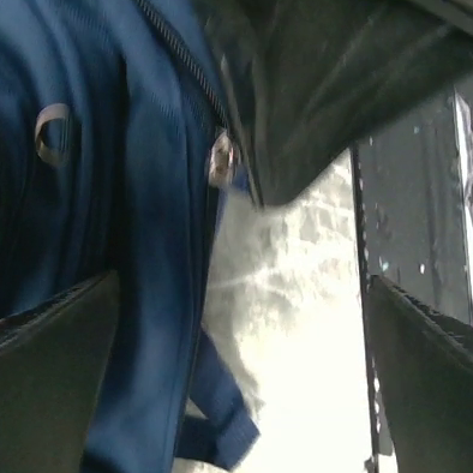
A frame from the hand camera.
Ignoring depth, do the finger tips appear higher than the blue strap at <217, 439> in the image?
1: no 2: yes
2
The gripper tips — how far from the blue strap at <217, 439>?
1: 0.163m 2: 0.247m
1
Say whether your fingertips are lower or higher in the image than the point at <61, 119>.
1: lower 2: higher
1
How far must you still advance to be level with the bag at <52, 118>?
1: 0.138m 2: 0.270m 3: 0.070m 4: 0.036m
4
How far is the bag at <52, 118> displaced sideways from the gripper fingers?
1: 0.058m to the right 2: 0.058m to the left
2
